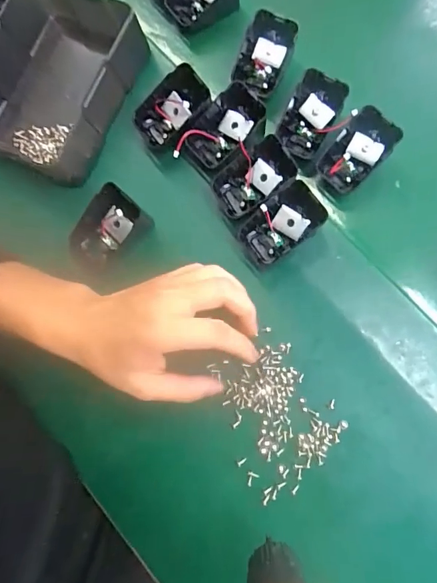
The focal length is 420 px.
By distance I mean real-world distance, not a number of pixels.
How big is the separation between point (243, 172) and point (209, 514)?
281 mm

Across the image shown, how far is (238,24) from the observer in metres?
0.425

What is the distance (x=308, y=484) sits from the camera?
32.0 cm

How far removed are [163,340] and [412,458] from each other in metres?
0.210

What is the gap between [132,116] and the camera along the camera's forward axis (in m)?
0.404

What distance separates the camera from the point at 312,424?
32.7 cm

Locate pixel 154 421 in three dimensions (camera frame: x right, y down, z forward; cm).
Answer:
(-4.8, 10.8, 35.1)

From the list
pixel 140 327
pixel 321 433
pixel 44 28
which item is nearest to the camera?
pixel 140 327

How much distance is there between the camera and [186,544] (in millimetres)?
336

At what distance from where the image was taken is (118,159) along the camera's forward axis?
421mm

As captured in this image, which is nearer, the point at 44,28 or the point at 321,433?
the point at 321,433

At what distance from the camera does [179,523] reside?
0.340m

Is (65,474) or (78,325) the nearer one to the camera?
(78,325)

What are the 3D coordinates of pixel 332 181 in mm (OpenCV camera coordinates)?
(105, -96, 370)

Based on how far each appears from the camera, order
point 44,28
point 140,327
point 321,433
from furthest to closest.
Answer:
point 44,28 > point 321,433 > point 140,327

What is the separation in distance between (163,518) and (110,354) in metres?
0.148

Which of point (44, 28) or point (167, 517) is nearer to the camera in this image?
point (167, 517)

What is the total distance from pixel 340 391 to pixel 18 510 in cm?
24.4

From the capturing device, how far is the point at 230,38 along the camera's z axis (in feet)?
1.419

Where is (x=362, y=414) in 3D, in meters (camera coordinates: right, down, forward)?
(0.117, 0.099, 0.320)

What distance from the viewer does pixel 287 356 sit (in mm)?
345

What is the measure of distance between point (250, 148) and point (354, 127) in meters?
0.092

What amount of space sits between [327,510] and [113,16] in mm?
461
